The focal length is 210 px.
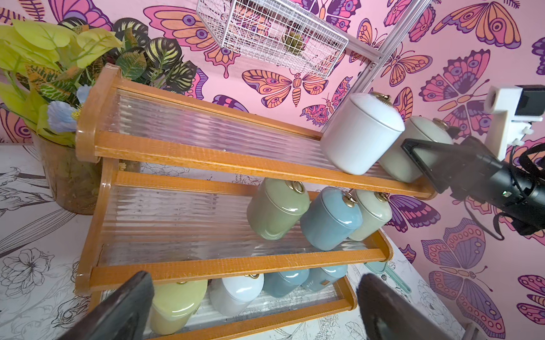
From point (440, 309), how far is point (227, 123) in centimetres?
77.8

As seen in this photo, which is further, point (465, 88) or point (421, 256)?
point (421, 256)

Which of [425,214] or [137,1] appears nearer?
[137,1]

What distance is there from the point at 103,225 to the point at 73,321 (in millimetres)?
176

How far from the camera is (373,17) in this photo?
0.68m

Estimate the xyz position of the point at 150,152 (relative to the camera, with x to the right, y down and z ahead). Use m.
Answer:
(-0.097, -0.013, 0.160)

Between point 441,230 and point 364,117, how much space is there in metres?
0.67

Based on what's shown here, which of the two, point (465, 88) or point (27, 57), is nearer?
point (27, 57)

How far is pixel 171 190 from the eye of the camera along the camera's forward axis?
0.33 m

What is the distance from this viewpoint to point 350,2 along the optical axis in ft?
1.96

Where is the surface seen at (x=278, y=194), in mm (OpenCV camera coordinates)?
(5, 32, 295)

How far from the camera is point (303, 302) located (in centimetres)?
46.3

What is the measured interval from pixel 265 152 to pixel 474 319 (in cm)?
84.0

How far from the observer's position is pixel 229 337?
343mm

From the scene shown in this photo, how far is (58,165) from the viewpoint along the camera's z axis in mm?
302

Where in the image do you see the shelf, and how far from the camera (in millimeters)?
(226,161), 195 millimeters

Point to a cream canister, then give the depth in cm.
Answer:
[393,165], 35.1 cm

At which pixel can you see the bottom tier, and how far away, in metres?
[241, 328], 0.360 metres

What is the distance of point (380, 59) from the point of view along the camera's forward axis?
796 millimetres

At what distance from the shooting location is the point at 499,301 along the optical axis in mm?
630
